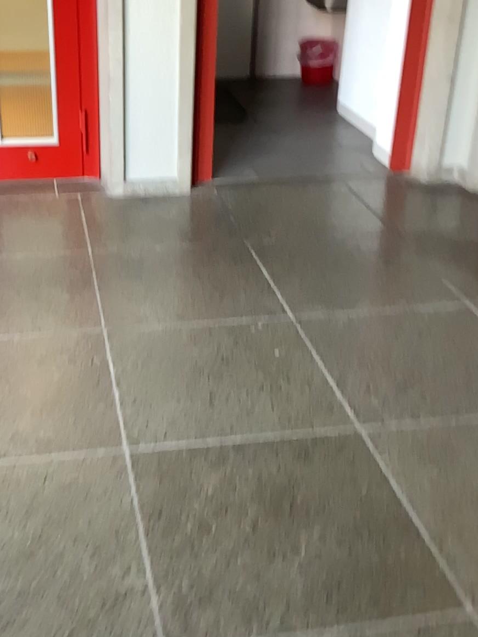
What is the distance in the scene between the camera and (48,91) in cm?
435

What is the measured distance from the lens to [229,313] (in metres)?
3.18

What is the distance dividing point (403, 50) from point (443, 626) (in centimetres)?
321

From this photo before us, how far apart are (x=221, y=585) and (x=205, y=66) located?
2848mm

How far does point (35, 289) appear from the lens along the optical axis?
128 inches

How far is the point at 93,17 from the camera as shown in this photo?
4.04 metres

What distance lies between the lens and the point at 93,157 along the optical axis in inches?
171

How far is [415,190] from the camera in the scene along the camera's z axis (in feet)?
14.6

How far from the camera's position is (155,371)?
2802 mm

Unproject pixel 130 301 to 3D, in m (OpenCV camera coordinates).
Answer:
(-0.40, -0.06, 3.22)

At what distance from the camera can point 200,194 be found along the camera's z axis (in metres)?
4.29

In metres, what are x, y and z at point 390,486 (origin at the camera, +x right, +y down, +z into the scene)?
(0.40, 0.44, 2.37)

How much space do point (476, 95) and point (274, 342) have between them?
200cm

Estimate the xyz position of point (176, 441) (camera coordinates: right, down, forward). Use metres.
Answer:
(-0.18, 0.34, 2.48)

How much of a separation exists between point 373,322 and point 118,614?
5.22 feet

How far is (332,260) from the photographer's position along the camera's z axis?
12.0 ft

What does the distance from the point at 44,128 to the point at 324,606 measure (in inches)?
134
